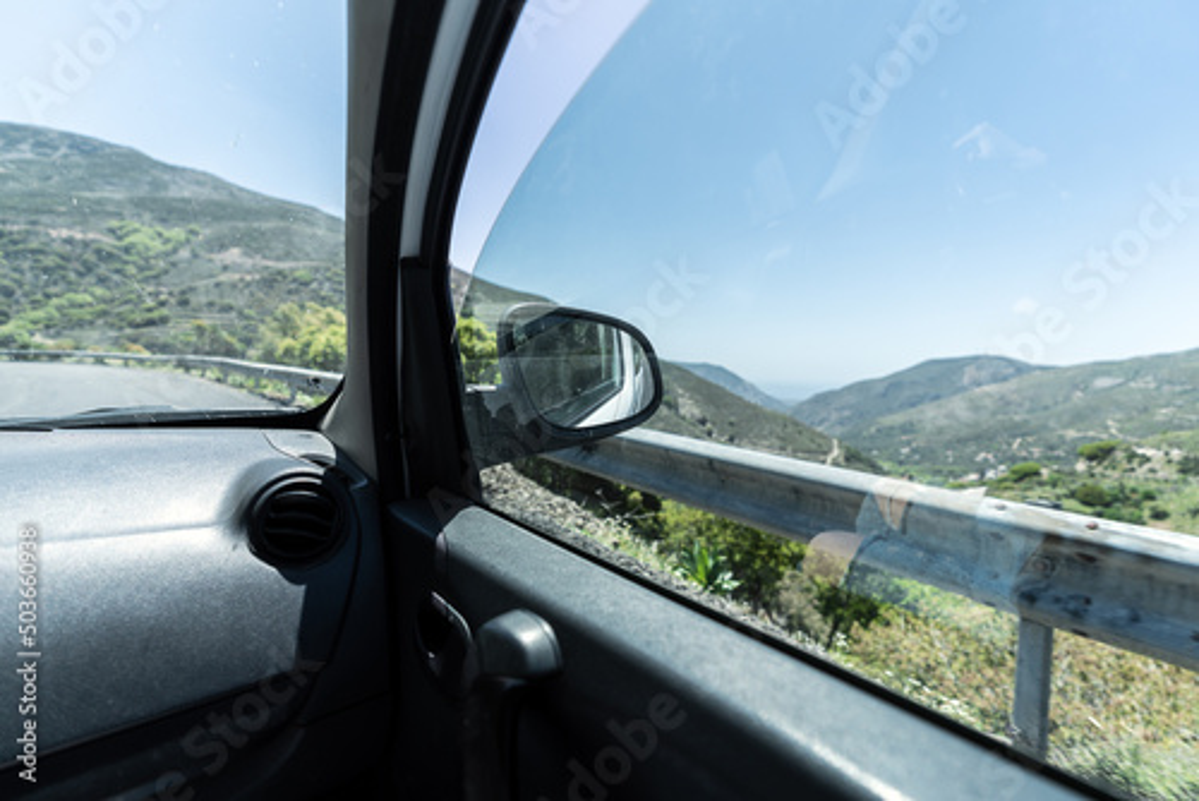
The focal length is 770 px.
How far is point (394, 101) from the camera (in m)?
0.86
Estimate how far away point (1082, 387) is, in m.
0.45
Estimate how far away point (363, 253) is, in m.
0.96
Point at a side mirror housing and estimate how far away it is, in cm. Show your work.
Position in the image: (562, 382)
Edges: (468, 420), (653, 348)
Apparent size = √((653 − 468)² + (420 − 348)²) = 199 px
Real size ≈ 23.0 cm
Distance from the camera = focal length × real size / apparent size = 770 × 23.0 / 199 = 89.0 cm
